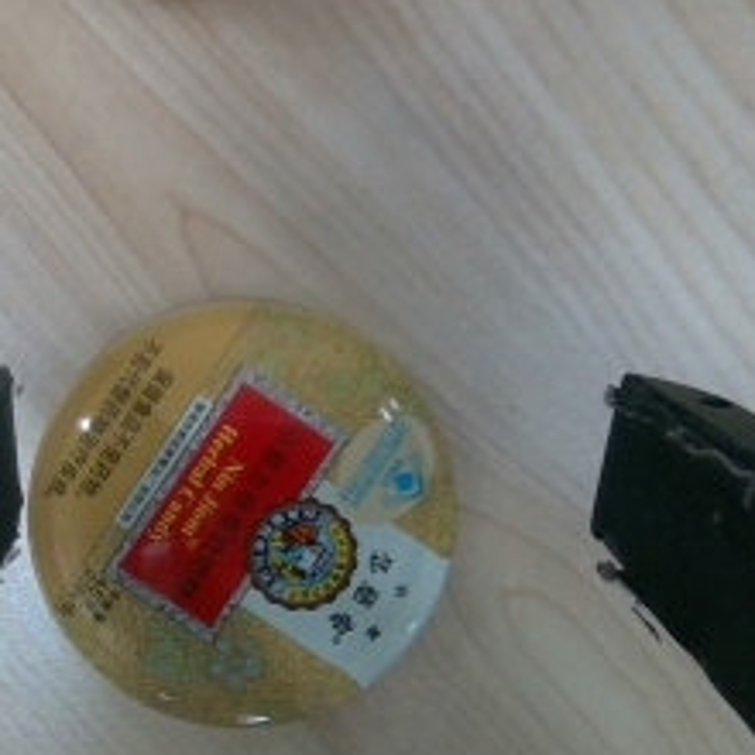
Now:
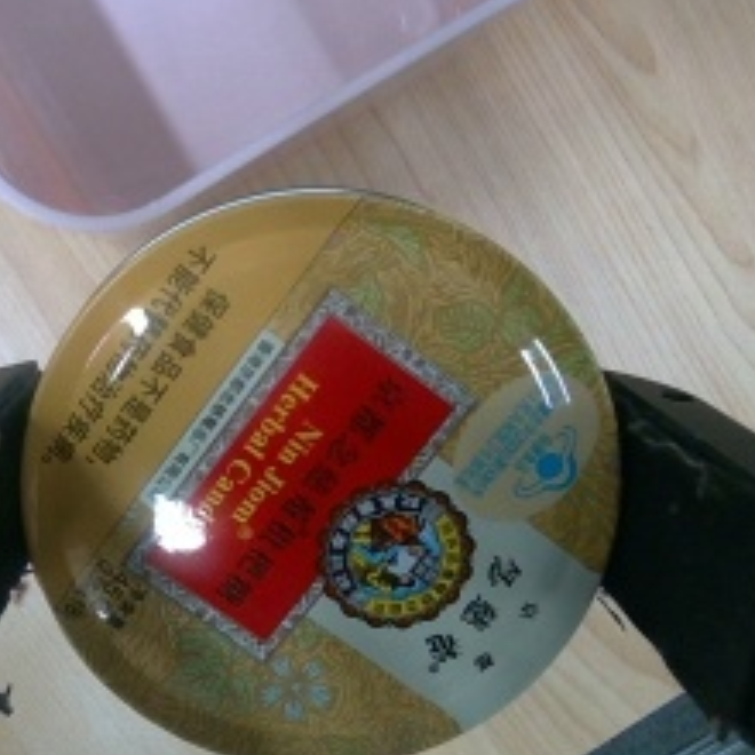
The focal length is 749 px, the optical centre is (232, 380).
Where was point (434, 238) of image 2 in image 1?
moved
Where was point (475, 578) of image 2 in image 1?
moved
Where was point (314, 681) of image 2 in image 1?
moved
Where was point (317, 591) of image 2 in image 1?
moved
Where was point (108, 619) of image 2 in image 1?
moved
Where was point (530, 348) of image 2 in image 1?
moved
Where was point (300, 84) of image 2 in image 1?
out of view
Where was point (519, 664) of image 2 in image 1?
moved
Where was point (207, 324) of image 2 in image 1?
moved
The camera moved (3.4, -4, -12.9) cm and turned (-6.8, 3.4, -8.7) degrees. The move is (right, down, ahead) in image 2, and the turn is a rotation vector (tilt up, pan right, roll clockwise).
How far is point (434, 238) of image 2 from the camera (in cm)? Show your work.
Match in image 1: it moved, so can't triangulate
Depth by eye ≈ 7.8 cm
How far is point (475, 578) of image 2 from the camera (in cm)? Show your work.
Match in image 1: it moved, so can't triangulate
Depth by eye ≈ 8.3 cm
